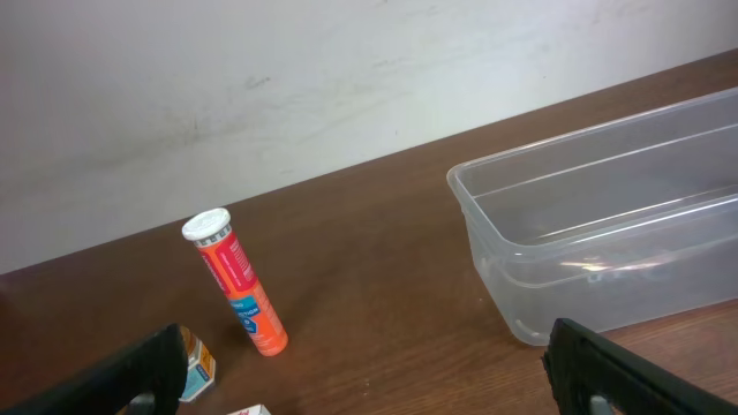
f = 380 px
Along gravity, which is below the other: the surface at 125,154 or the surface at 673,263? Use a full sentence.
Of the surface at 125,154 and the surface at 673,263, the surface at 673,263 is lower.
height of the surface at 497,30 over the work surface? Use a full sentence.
Relative to the work surface, the height of the surface at 497,30 is 14.3 cm.
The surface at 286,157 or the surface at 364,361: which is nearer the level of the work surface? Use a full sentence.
The one that's lower is the surface at 364,361.
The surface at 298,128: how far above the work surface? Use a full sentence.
Relative to the work surface, the height of the surface at 298,128 is 8.7 cm.
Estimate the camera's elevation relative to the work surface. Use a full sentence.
The camera is 24.6 cm above the work surface.
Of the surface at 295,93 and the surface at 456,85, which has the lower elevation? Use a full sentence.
The one that's lower is the surface at 456,85.
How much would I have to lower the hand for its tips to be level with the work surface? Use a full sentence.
The fingertips are 17.1 cm off the work surface.
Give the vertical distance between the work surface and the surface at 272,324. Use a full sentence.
Measured up from the work surface, the surface at 272,324 is at 3.3 cm.
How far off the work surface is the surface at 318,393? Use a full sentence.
The surface at 318,393 is 0.0 cm above the work surface.
